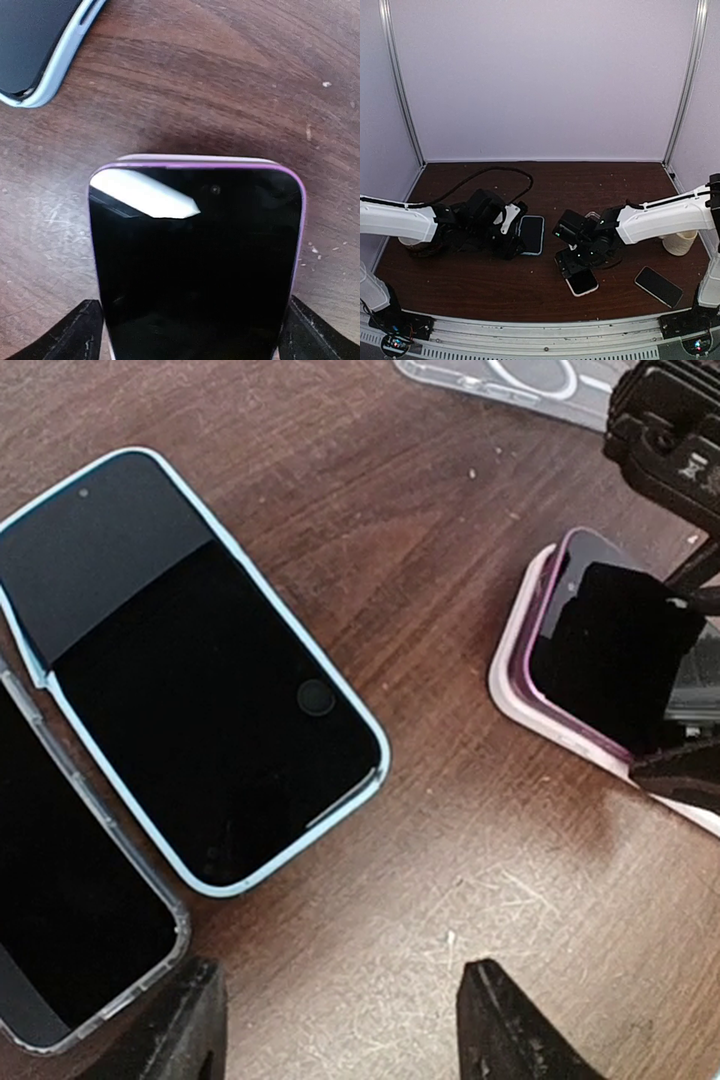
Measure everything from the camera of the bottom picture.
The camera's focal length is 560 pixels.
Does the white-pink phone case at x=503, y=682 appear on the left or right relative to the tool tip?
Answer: Right
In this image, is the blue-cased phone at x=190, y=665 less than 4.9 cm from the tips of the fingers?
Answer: Nope
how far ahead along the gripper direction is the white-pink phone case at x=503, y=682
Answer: 0.11 m
